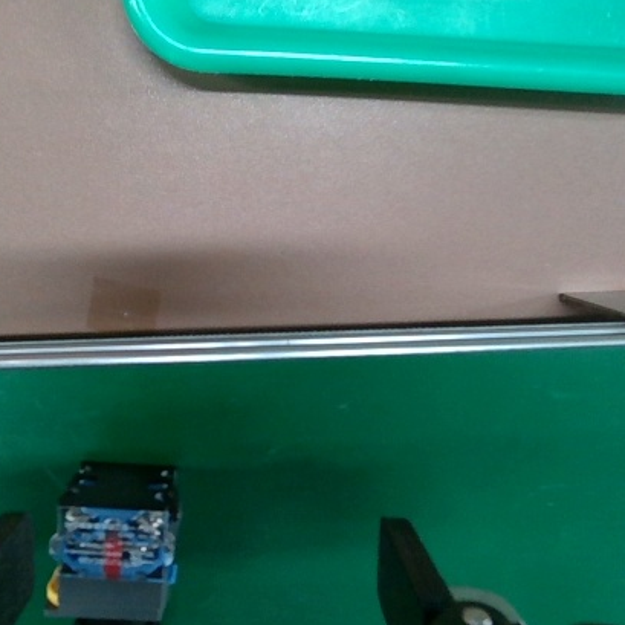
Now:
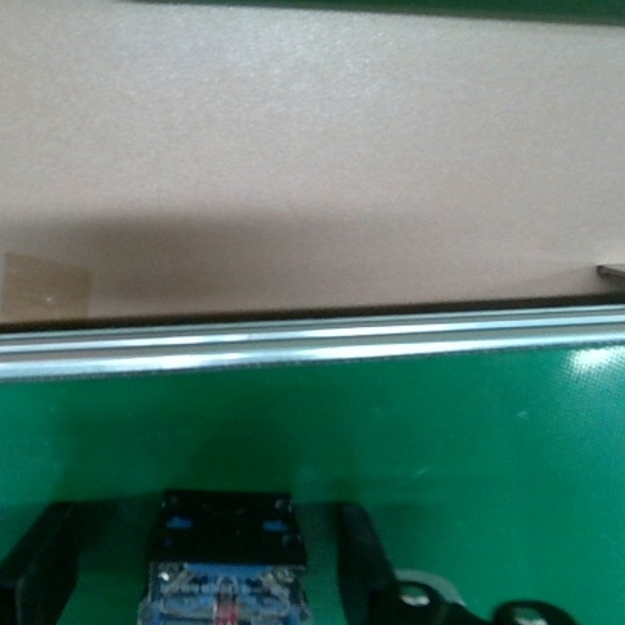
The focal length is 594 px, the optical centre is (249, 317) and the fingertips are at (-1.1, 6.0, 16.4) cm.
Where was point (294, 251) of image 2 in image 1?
[318, 279]
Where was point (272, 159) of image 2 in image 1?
[303, 208]
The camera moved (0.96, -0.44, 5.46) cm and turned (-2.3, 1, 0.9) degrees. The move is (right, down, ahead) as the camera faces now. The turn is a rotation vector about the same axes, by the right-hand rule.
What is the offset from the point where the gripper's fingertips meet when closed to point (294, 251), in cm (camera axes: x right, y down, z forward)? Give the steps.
Match in image 1: (318, 279)
Lens distortion: small
With the camera's turn undone = (318, 279) rotated by (2.3, -1, -0.9) degrees = (307, 254)
Shift in x = 307 - 294 = 13 px
Pixels from centre = 307 - 249 = 58 px
Depth = (focal length * move right - pixels from centre * move ahead) / shift = (594 * 0.96 - 58 * 5.46) / 13 = (570.24 - 316.68) / 13 = 253.56 / 13 = 19.5 cm
Right of the camera = (x - centre x) * depth / focal length = (294 - 249) * 19.5 / 594 = 1.5 cm
Down from the camera = (y - centre y) * depth / focal length = (251 - 317) * 19.5 / 594 = -2.2 cm
Offset = (right, down, depth) - fingertips = (1.5, -2.2, 19.5) - (-1.1, 6.0, 16.4) = (2.6, -8.2, 3.1) cm
Would the fingertips close on that exact spot? no
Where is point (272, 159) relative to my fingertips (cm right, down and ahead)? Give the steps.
Match in image 1: (303, 208)
Lens distortion: small
With the camera's turn undone = (303, 208) rotated by (2.3, -1, -0.9) degrees = (291, 183)
Shift in y = 183 - 159 = 24 px
Pixels from centre = 183 - 317 = -134 px
Depth = (focal length * move down - pixels from centre * move ahead) / shift = (594 * (-0.44) - (-134) * 5.46) / 24 = (-261.36 - (-731.64)) / 24 = 470.28 / 24 = 19.6 cm
Right of the camera = (x - centre x) * depth / focal length = (272 - 249) * 19.6 / 594 = 0.8 cm
Down from the camera = (y - centre y) * depth / focal length = (159 - 317) * 19.6 / 594 = -5.2 cm
Offset = (right, down, depth) - fingertips = (0.8, -5.2, 19.6) - (-1.1, 6.0, 16.4) = (1.9, -11.2, 3.2) cm
Would the fingertips close on that exact spot? no
